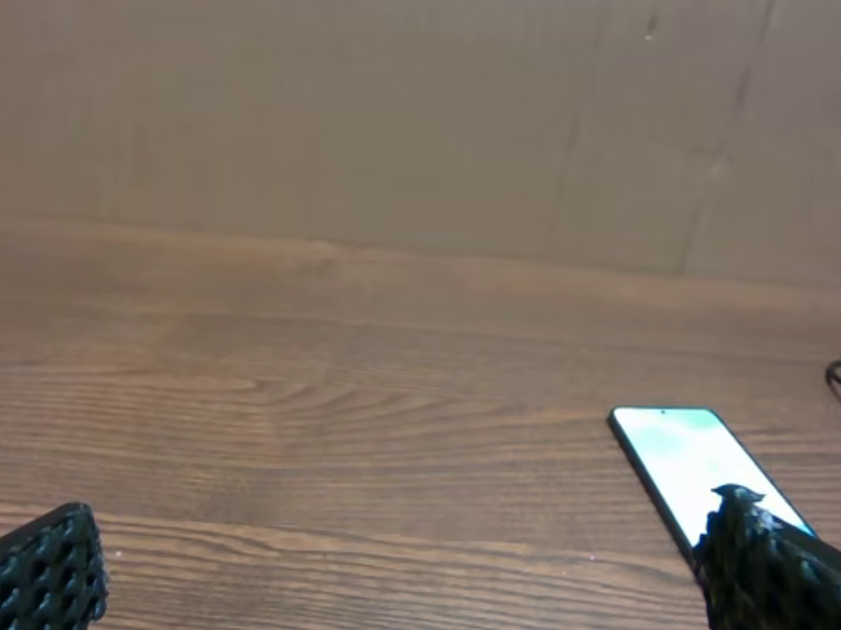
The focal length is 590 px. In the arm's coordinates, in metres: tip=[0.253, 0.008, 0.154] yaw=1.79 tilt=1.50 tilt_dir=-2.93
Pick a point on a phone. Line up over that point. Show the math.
Phone: at (687, 455)
Where the gripper would land: below the image
Error right in the image ≈ 0.202 m
Error up in the image ≈ 0.205 m
Image right, in the arm's axes = (cos(yaw), sin(yaw)) = (cos(1.79), sin(1.79)) = (-0.217, 0.976)
Image up, in the arm's axes = (-sin(yaw), cos(yaw)) = (-0.976, -0.217)
Move = error right × image right + error up × image up = 0.202 × (-0.217, 0.976) + 0.205 × (-0.976, -0.217) = (-0.244, 0.153) m
Goal = tip + move = (0.253, 0.008) + (-0.244, 0.153) = (0.009, 0.161) m
Distance to move = √((-0.244)² + 0.153²) = 0.288 m
Lined up to begin with (within 0.02 m)? 0.288 ≥ 0.02, so no
